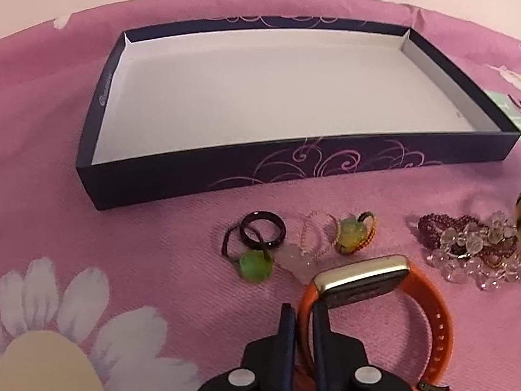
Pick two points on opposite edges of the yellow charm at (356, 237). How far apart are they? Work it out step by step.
Physical size ≈ 1.7 cm
Opposite edges: (350, 217), (360, 249)
Size in pixels = √((360 - 350)² + (249 - 217)²) = 34 px
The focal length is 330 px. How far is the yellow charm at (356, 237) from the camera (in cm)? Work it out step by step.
Depth = focal length · physical size / size in pixels = 330 · 1.7 / 34 = 16.5 cm
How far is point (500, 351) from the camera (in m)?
0.136
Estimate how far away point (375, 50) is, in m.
0.309
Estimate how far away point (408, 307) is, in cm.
14.6
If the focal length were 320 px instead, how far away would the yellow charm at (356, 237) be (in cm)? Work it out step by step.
Depth = focal length · physical size / size in pixels = 320 · 1.7 / 34 = 16.0 cm
